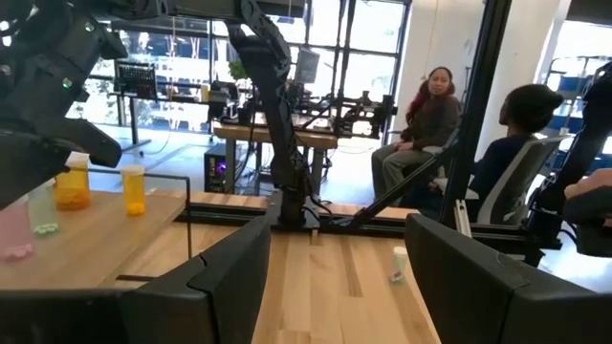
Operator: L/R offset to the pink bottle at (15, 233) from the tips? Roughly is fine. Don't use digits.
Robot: left twenty-nine centimetres
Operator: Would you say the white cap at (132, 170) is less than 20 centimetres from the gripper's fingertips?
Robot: no
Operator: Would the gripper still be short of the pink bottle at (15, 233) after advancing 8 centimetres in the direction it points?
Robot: yes
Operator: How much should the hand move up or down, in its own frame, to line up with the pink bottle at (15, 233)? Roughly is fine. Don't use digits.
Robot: down nine centimetres
